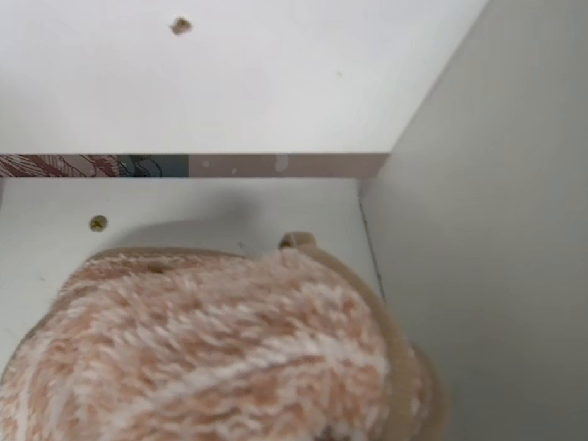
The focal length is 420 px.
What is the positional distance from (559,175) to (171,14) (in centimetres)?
10.7

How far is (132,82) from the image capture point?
0.143m

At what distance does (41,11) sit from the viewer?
0.118m

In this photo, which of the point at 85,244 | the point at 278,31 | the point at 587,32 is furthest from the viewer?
the point at 85,244

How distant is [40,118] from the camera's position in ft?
0.479

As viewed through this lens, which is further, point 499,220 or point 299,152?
point 299,152

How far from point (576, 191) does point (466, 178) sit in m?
0.035

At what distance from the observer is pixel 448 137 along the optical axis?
0.158m

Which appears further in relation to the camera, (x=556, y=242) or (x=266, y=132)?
(x=266, y=132)

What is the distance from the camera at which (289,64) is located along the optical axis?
0.150m

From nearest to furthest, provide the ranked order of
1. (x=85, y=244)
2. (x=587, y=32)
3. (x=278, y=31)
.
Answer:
(x=587, y=32) < (x=278, y=31) < (x=85, y=244)

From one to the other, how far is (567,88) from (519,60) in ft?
0.059

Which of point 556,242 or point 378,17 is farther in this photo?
point 378,17

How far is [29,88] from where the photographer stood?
5.34 inches

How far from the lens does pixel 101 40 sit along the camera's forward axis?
12.9 centimetres

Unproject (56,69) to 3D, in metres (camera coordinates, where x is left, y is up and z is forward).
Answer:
(0.079, 0.048, 0.133)

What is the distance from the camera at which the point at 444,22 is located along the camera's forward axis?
0.486ft

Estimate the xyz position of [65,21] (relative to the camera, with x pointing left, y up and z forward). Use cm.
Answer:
(6.8, 5.6, 12.2)

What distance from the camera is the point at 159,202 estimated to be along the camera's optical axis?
0.184 m

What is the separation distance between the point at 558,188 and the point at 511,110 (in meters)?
0.025

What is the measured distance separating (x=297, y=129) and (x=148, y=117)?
5.7 centimetres

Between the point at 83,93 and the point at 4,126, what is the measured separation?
3.7 cm

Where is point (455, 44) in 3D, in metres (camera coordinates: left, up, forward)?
(-0.046, 0.049, 0.155)
